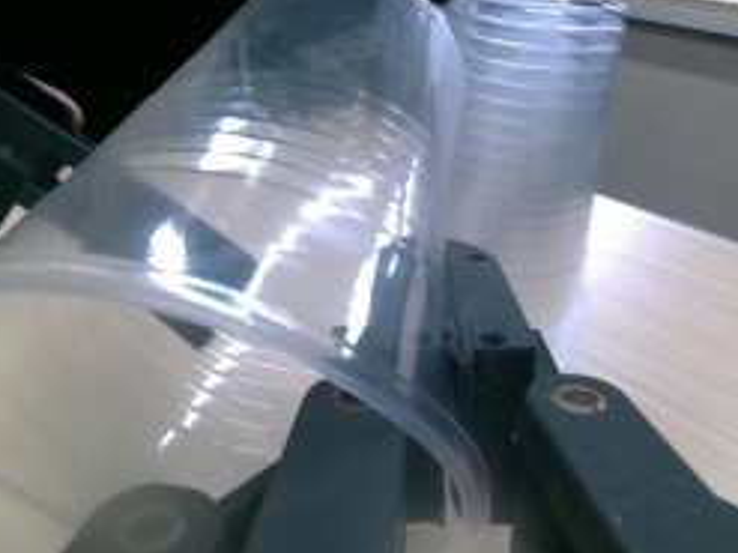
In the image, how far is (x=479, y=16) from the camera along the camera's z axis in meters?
0.17

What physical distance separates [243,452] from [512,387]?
90 mm

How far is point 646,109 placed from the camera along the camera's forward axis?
1.50m

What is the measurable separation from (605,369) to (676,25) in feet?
4.39

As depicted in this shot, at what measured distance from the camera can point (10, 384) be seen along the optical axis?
111 mm

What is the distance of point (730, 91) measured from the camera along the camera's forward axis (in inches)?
53.71

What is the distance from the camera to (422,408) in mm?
71

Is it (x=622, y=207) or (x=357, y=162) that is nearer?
(x=357, y=162)

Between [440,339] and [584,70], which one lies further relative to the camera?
[584,70]

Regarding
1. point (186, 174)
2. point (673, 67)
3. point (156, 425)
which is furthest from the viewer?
point (673, 67)

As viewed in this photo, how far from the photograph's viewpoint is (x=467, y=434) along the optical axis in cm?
7.9

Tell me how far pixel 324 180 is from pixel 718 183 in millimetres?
1573

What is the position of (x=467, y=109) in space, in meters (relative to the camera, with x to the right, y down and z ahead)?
(0.028, -0.047, 0.182)

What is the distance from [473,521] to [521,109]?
0.415ft

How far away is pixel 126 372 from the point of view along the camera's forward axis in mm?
147

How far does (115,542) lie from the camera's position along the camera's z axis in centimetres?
5.3

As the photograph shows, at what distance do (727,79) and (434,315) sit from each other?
153.9 centimetres

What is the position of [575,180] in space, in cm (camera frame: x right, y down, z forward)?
(6.0, -2.8, 18.8)

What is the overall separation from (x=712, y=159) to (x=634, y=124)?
194mm

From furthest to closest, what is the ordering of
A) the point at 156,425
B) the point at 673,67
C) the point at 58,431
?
the point at 673,67, the point at 156,425, the point at 58,431

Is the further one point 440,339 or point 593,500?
point 440,339

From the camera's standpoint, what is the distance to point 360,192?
0.297 ft

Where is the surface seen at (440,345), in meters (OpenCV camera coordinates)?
(0.009, 0.009, 0.084)
